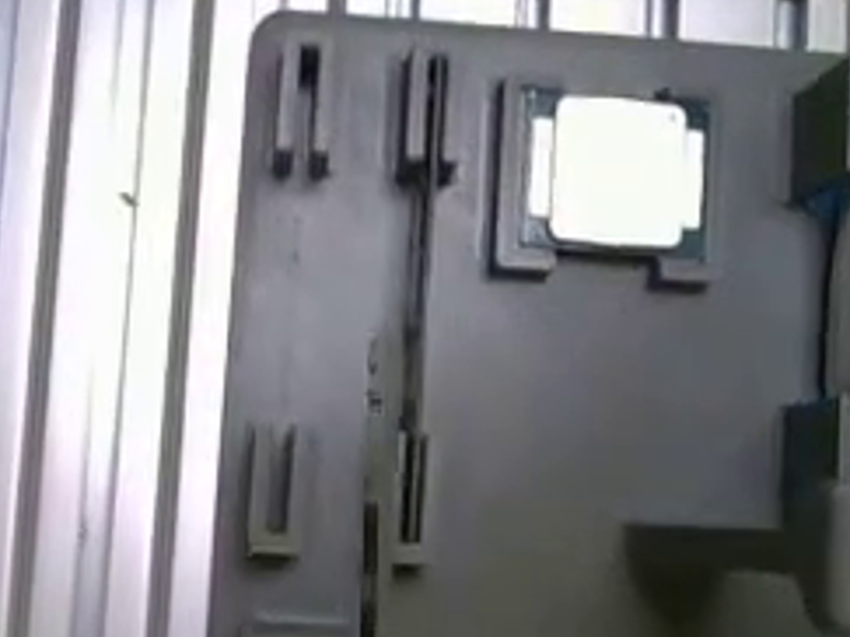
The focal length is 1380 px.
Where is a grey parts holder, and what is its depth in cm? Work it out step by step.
Location: (536, 264)
Opposite edges: (230, 385), (847, 429)
Size in the image = √((847 − 230)² + (429 − 385)²) = 619 px
True size ≈ 16.8 cm
Distance from the camera = focal length × true size / size in the image = 1380 × 16.8 / 619 = 37.5 cm
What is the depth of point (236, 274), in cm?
40.2
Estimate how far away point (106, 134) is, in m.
0.411
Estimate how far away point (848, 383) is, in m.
0.374
